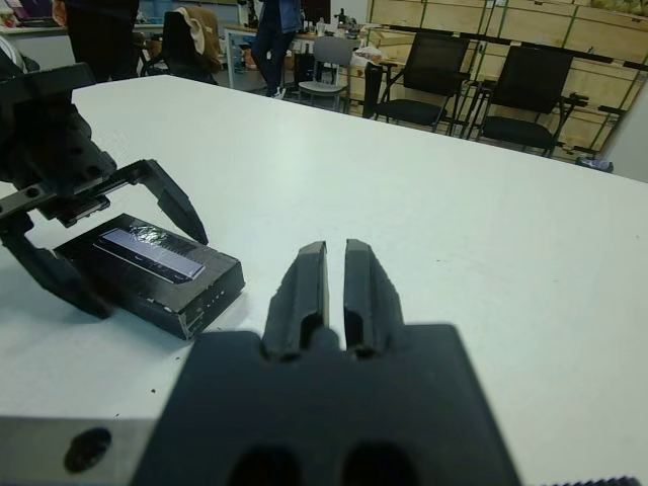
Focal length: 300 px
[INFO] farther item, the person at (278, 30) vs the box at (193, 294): the person
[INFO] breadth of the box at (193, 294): 0.06 meters
